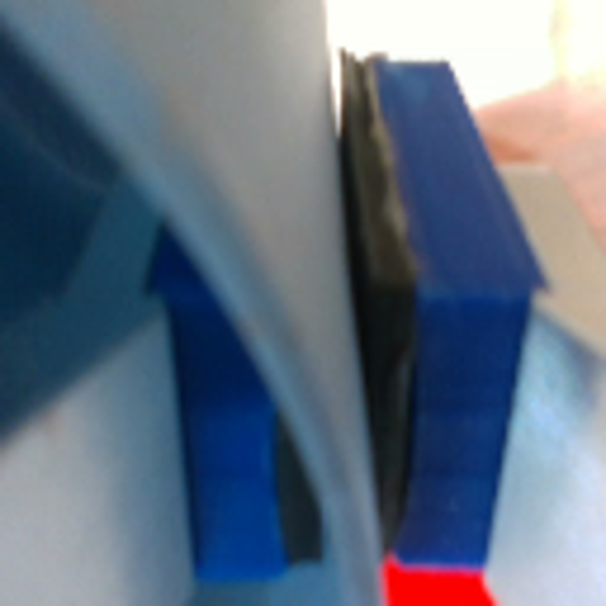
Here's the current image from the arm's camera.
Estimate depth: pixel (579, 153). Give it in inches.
Somewhere near 6.4 inches.
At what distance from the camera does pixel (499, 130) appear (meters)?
Its depth is about 0.160 meters.
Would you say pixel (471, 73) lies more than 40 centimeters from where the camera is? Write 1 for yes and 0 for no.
0
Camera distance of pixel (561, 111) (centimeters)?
Maybe 15.7 centimeters.
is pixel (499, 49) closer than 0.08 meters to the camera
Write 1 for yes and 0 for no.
0
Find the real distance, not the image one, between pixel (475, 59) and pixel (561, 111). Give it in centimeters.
About 2.6 centimeters.
